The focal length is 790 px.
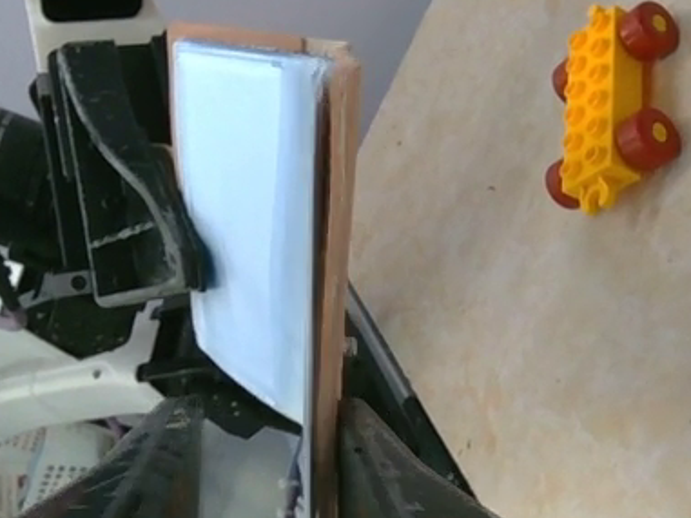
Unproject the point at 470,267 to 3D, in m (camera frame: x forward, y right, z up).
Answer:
(0.501, 0.077, -0.006)

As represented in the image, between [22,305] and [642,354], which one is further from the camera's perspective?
[22,305]

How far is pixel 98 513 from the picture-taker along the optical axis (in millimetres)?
85

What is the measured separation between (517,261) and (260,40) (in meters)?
0.286

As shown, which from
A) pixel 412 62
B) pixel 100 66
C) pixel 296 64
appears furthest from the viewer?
pixel 412 62

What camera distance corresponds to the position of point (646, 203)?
380 mm

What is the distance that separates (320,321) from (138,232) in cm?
15.3

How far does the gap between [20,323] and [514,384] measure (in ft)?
0.898

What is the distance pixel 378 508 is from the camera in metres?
0.093

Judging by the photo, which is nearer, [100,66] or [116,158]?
[116,158]

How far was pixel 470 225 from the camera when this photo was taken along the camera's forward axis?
519mm

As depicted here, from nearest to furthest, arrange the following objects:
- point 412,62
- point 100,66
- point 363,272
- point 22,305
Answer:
point 100,66, point 22,305, point 363,272, point 412,62

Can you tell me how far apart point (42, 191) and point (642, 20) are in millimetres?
298

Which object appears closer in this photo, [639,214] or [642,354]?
[642,354]

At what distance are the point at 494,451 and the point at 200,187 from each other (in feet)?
0.826

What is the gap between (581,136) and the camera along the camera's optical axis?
1.286 ft

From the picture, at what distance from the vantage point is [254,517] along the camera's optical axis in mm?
666

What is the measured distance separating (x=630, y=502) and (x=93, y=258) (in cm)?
23.6

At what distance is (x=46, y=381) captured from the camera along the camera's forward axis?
523 mm

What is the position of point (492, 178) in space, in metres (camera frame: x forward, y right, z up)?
(0.515, 0.093, 0.051)

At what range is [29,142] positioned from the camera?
360mm

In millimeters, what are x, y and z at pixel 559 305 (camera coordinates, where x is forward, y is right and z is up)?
(410, 109, -24)

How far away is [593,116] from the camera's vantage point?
15.13 inches
